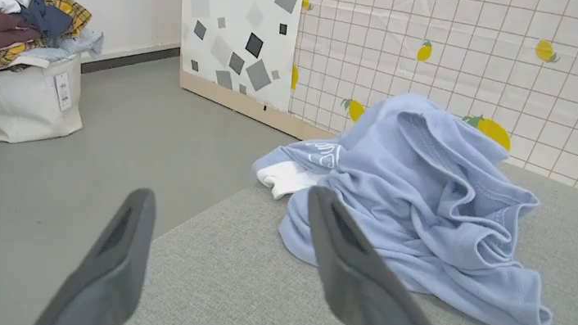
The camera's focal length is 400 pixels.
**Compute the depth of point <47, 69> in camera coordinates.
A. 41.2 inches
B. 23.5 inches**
A. 41.2 inches

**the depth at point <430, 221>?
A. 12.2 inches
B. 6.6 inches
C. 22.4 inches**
A. 12.2 inches

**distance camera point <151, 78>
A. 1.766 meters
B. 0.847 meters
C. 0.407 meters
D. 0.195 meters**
A. 1.766 meters

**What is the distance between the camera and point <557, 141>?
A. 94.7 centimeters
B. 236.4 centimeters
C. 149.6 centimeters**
A. 94.7 centimeters

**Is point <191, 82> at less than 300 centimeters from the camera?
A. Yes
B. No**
A. Yes

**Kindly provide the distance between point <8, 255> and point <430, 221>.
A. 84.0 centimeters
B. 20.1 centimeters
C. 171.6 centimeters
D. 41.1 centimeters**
A. 84.0 centimeters

